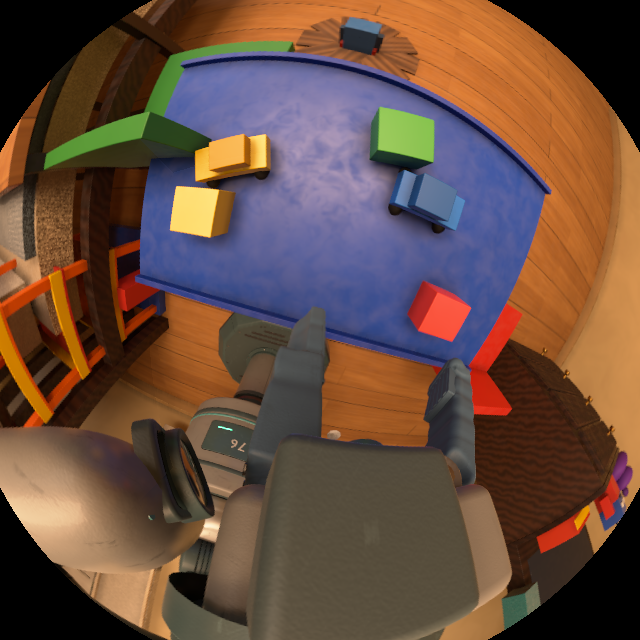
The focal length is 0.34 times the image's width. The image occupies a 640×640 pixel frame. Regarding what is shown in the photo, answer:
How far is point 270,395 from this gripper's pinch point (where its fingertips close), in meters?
0.09

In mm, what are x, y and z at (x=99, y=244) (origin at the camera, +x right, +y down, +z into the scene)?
(-767, -263, 443)

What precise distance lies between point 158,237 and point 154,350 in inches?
47.39

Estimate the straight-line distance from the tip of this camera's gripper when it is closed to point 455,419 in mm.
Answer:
103

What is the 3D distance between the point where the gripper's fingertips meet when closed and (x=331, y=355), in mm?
997

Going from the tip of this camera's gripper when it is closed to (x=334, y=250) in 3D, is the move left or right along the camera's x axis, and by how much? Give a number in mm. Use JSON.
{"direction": "right", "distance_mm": 26}

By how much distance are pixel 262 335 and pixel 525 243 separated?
92.1 cm

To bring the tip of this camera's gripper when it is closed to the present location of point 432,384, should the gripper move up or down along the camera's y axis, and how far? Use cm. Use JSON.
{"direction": "down", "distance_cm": 4.1}

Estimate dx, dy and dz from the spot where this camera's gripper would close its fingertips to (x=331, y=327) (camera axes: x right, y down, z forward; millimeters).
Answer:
(24, 9, 303)

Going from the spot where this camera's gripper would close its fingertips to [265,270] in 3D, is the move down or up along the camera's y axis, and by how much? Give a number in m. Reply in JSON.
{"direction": "up", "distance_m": 0.101}

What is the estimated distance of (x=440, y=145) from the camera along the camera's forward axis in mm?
268

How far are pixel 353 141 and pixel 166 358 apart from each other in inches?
61.10

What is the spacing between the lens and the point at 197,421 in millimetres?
468

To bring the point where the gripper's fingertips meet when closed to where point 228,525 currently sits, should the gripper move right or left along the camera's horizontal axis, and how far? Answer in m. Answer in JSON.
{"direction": "left", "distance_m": 0.018}

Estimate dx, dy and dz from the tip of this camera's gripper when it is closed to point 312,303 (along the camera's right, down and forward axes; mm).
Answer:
(-15, -39, 279)

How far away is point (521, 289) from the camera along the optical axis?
89.2 cm

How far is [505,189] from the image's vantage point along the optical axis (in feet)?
0.93

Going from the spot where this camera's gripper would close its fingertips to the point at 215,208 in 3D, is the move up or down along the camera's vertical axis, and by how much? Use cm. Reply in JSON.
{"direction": "up", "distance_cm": 18.2}

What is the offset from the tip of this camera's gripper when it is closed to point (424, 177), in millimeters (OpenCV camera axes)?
(146, -206, 84)

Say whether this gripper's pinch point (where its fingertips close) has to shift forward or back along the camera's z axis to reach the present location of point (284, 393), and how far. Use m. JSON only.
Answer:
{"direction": "back", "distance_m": 0.081}
